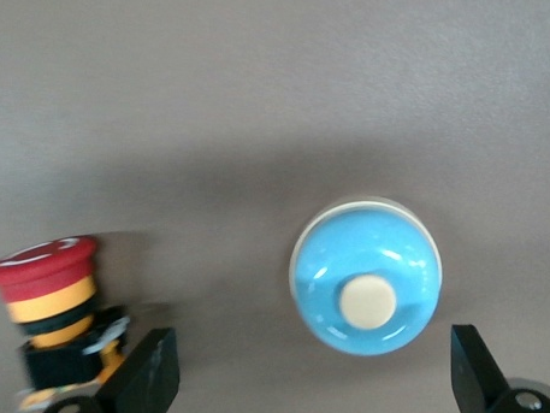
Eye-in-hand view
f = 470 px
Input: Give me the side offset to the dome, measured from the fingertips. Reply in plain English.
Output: Probably 1.9 cm right.
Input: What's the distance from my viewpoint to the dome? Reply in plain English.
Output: The depth is 16.7 cm.
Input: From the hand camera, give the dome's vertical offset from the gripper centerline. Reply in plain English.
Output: Should be 1.7 cm up.
